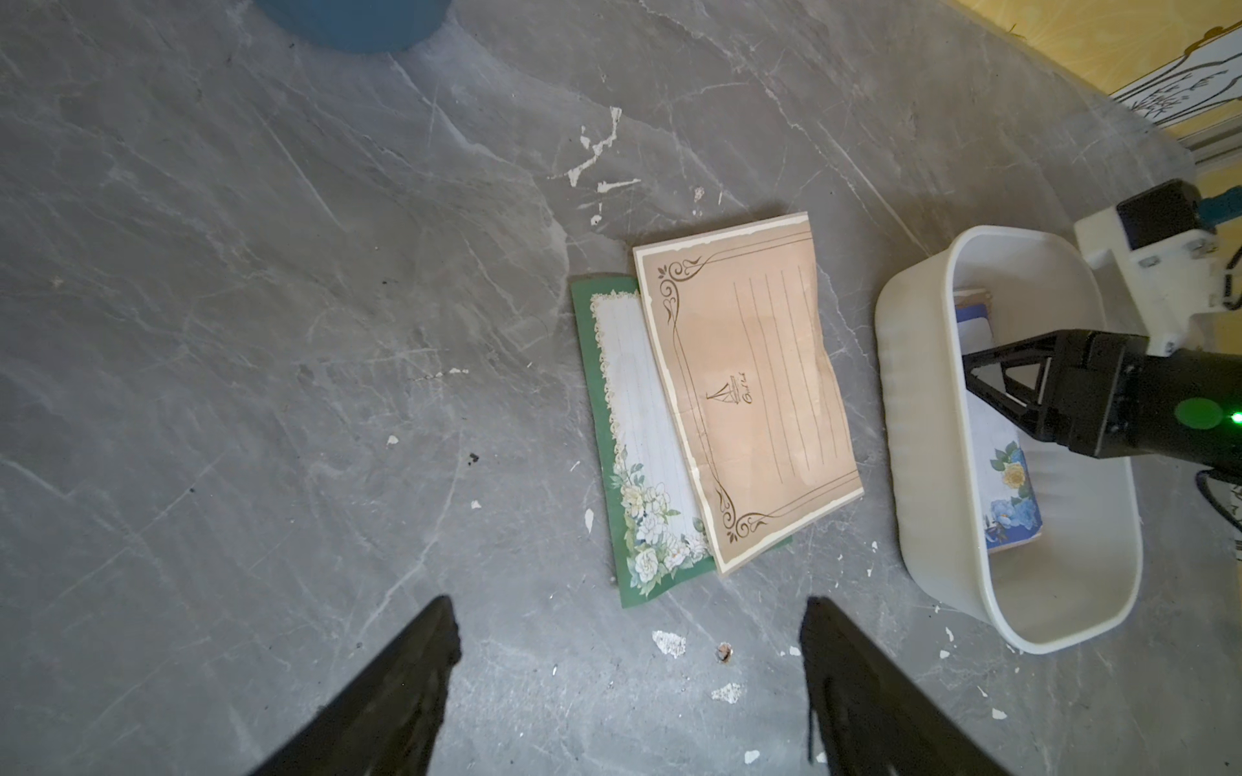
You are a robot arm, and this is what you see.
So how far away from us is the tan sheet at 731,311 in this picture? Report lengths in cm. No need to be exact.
approx. 27 cm
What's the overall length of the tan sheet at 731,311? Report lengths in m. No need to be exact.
approx. 0.18 m
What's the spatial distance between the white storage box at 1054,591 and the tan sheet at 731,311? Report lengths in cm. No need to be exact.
approx. 30 cm
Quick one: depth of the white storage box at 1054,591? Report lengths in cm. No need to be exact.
approx. 30 cm
